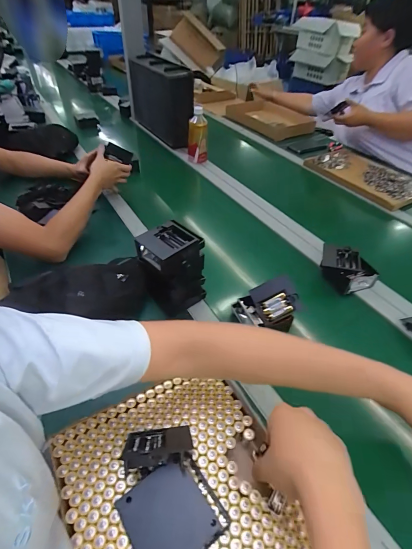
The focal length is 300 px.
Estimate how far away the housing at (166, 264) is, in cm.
57.2
